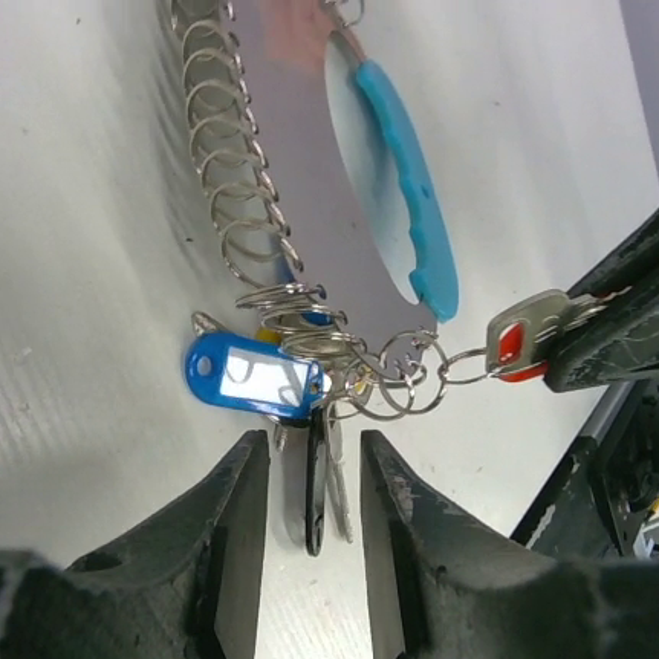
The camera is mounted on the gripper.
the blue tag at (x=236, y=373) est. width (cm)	2.1
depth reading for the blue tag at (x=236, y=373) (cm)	17.7
